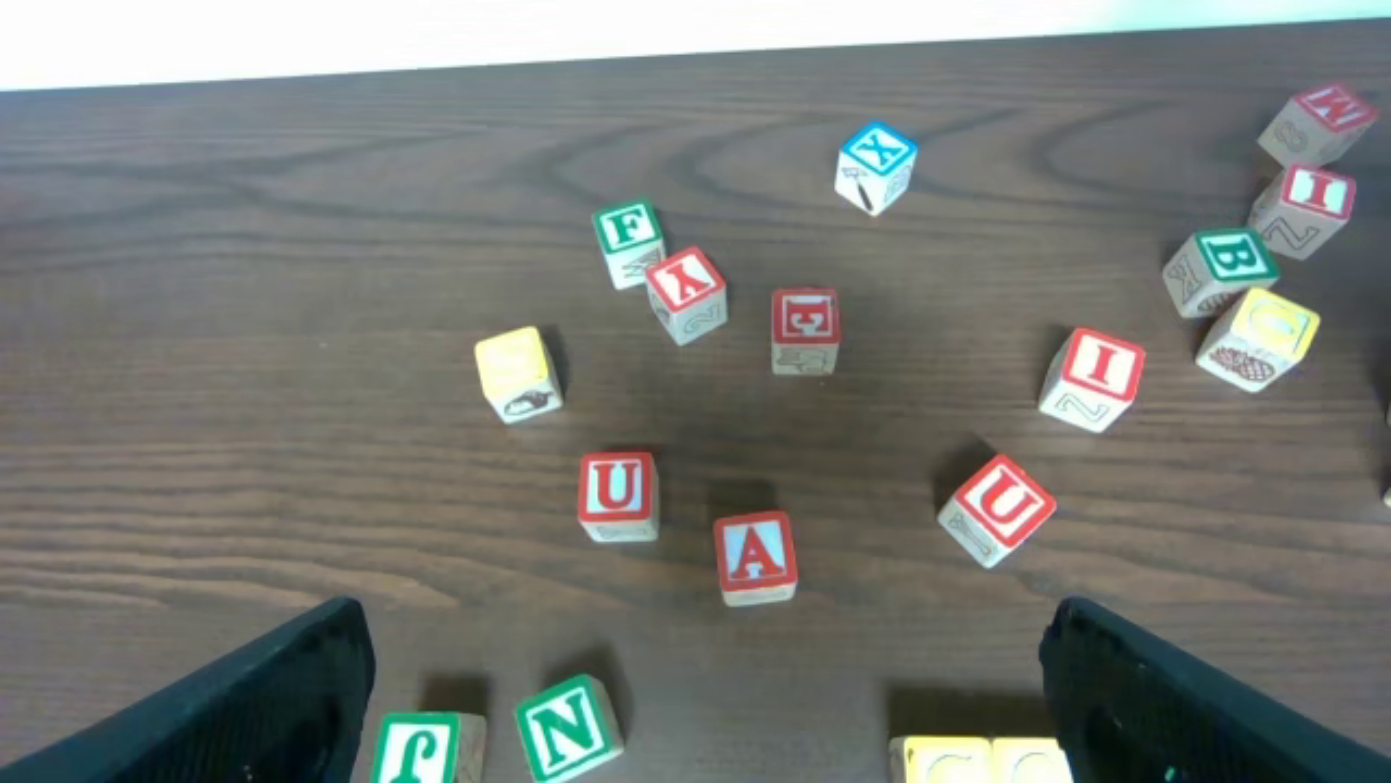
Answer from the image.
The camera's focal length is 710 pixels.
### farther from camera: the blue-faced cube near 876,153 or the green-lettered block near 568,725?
the blue-faced cube

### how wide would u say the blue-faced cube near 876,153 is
42 mm

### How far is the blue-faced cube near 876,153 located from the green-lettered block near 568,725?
307 mm

